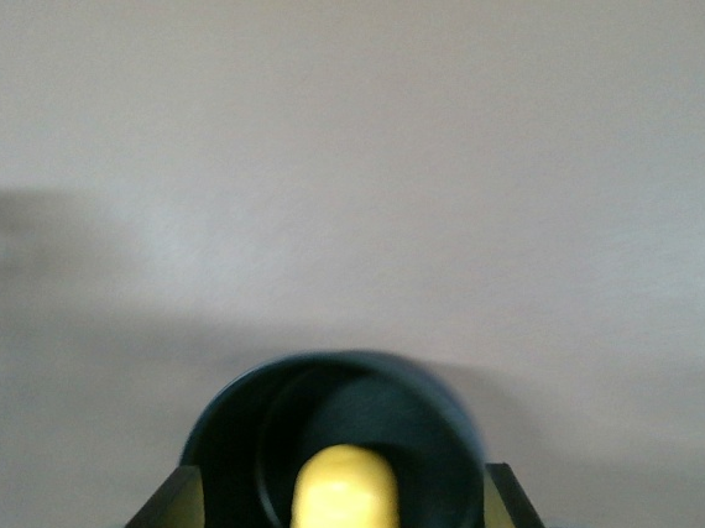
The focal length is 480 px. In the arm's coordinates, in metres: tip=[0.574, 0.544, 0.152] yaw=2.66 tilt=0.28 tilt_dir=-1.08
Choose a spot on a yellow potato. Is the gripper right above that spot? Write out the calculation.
Yellow potato: pixel (344, 521)
Where the gripper would land: (409, 401)
Offset right in the image ≈ -0.030 m
Offset up in the image ≈ -0.060 m
Image right, in the arm's axes = (cos(yaw), sin(yaw)) = (cos(2.66), sin(2.66)) = (-0.886, 0.463)
Image up, in the arm's axes = (-sin(yaw), cos(yaw)) = (-0.463, -0.886)
Move = offset right × image right + offset up × image up = -0.030 × (-0.886, 0.463) + (-0.060) × (-0.463, -0.886) = (0.054, 0.039) m
Target = tip + move = (0.574, 0.544) + (0.054, 0.039) = (0.628, 0.583) m
Distance to move = √(0.054² + 0.039²) = 0.067 m
Lined up (within 0.02 m)? 0.067 ≥ 0.02, so no
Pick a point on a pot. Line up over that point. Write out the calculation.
Pot: pixel (225, 496)
Where the gripper would land: (409, 401)
Offset right in the image ≈ -0.106 m
Offset up in the image ≈ -0.053 m
Image right, in the arm's axes = (cos(yaw), sin(yaw)) = (cos(2.66), sin(2.66)) = (-0.886, 0.463)
Image up, in the arm's axes = (-sin(yaw), cos(yaw)) = (-0.463, -0.886)
Move = offset right × image right + offset up × image up = -0.106 × (-0.886, 0.463) + (-0.053) × (-0.463, -0.886) = (0.118, -0.002) m
Target = tip + move = (0.574, 0.544) + (0.118, -0.002) = (0.692, 0.542) m
Distance to move = √(0.118² + (-0.002)²) = 0.118 m
Lined up to begin with (within 0.02 m)? 0.118 ≥ 0.02, so no
